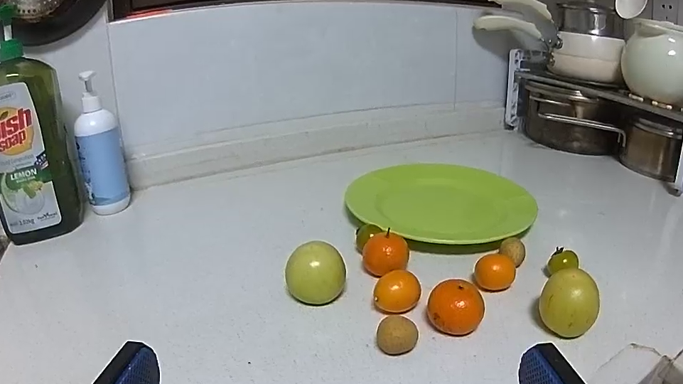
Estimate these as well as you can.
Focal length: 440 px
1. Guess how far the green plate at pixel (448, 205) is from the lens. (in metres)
0.500m.
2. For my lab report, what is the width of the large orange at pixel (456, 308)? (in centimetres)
4.1cm.
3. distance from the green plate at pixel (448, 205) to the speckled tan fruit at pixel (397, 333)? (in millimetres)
255mm.
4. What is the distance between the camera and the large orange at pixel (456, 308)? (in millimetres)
291mm.
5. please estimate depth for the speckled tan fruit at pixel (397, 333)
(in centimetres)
28.0cm.
